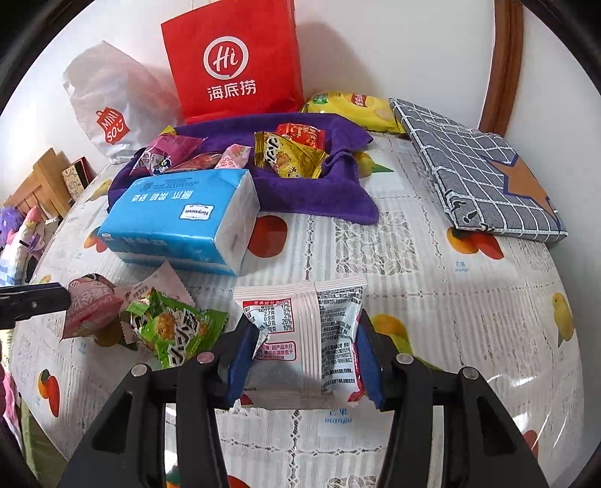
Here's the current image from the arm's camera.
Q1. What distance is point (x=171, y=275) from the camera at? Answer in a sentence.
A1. In camera coordinates, point (x=171, y=275) has a depth of 17.2 centimetres.

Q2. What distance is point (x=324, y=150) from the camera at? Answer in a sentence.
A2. In camera coordinates, point (x=324, y=150) has a depth of 29.1 centimetres.

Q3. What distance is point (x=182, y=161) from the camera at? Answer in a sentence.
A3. In camera coordinates, point (x=182, y=161) has a depth of 27.9 centimetres.

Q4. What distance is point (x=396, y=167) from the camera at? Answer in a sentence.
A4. In camera coordinates, point (x=396, y=167) has a depth of 27.9 centimetres.

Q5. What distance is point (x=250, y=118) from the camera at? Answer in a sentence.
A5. In camera coordinates, point (x=250, y=118) has a depth of 33.9 centimetres.

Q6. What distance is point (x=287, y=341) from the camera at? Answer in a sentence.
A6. In camera coordinates, point (x=287, y=341) has a depth of 9.7 centimetres.

